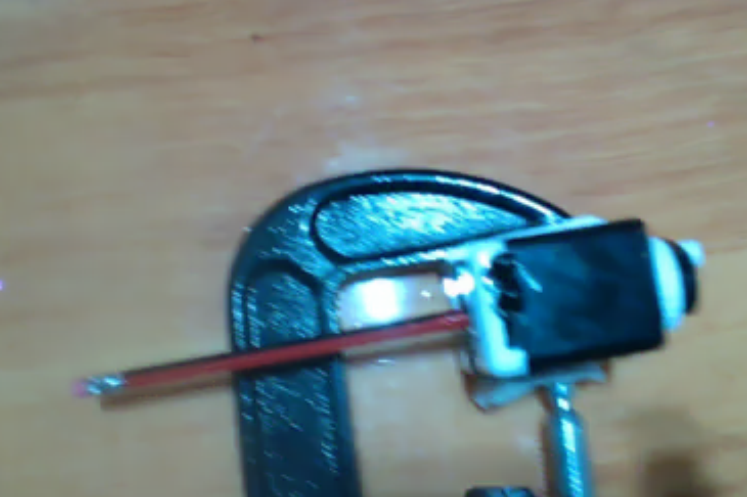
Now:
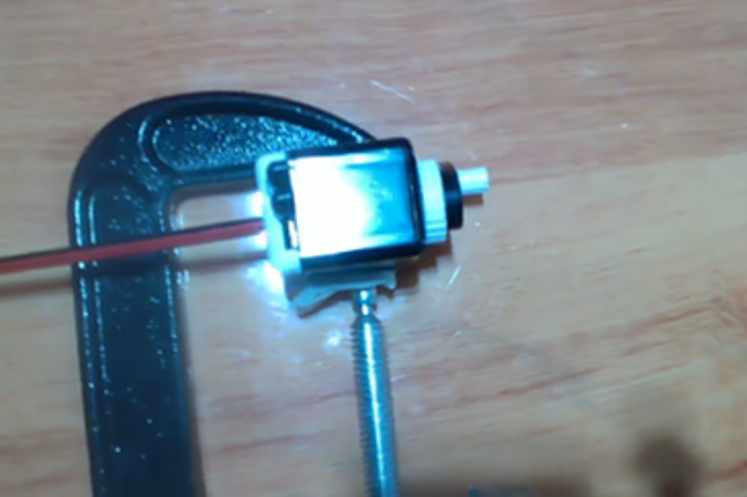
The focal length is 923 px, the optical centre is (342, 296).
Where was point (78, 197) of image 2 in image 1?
[238, 289]
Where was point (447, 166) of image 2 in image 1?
[675, 246]
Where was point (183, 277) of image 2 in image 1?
[352, 370]
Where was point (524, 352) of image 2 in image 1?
[739, 446]
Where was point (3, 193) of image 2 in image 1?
[151, 284]
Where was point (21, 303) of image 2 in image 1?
[174, 405]
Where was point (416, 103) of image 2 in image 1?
[602, 171]
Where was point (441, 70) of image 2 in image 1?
[626, 134]
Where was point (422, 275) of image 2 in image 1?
[616, 361]
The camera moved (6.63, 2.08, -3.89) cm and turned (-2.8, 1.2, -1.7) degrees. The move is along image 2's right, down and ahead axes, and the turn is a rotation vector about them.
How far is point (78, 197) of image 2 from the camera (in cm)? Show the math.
Match in image 1: (238, 289)
Lens distortion: small
Without the rotation = (238, 289) rotated by (2.8, -1.2, 1.7) degrees = (219, 240)
Shift in x = 219 - 78 = 141 px
Pixels from centre = 219 - 342 = -123 px
Depth = (focal length · move right - pixels from centre · move ahead) / shift = (923 · 6.63 - (-123) · (-3.89)) / 141 = (6119.49 - 478.47) / 141 = 5641.02 / 141 = 40.0 cm
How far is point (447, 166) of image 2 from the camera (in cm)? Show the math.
Match in image 1: (675, 246)
Lens distortion: small
Without the rotation = (675, 246) rotated by (2.8, -1.2, 1.7) degrees = (656, 211)
Shift in x = 656 - 447 = 209 px
Pixels from centre = 656 - 342 = 314 px
Depth = (focal length · move right - pixels from centre · move ahead) / shift = (923 · 6.63 - 314 · (-3.89)) / 209 = (6119.49 - (-1221.46)) / 209 = 7340.95 / 209 = 35.1 cm
